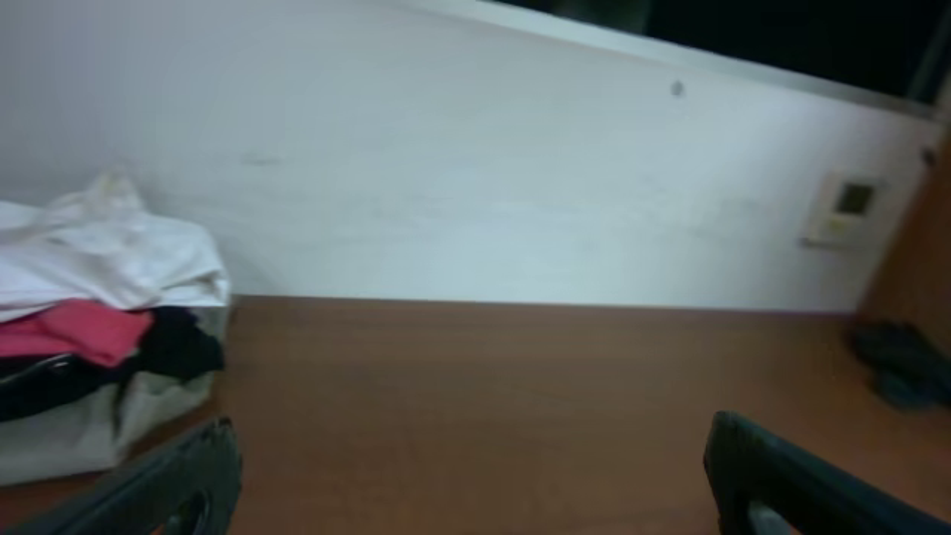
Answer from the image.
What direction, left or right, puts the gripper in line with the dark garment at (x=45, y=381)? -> It's left for the dark garment at (x=45, y=381).
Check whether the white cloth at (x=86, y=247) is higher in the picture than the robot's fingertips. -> Yes.
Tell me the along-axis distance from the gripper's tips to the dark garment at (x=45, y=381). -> Roughly 197 millimeters ahead of the tips.
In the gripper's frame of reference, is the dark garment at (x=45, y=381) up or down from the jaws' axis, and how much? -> It's 149 millimeters down in the gripper's frame.
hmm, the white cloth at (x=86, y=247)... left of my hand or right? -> Easy: left.
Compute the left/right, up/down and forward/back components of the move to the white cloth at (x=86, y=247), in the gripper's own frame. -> Move 303 millimeters left, 76 millimeters down and 268 millimeters forward.
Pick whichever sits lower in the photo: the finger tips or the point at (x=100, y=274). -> In the photo, the finger tips appear lower than the point at (x=100, y=274).
